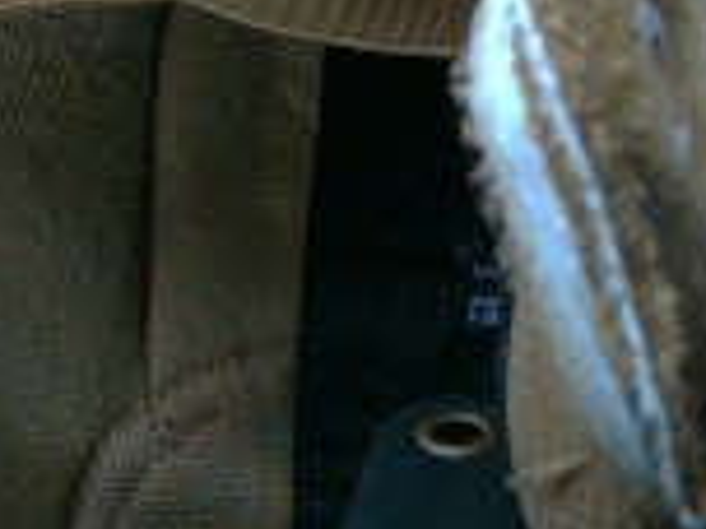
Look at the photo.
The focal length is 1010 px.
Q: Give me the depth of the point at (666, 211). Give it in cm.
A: Around 5.9 cm
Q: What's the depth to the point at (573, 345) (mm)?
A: Around 60 mm
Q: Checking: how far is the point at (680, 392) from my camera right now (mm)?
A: Around 58 mm
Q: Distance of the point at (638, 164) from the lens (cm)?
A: Around 5.8 cm
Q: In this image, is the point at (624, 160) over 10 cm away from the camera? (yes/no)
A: No
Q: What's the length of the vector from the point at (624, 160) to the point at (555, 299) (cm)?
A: Around 0.9 cm
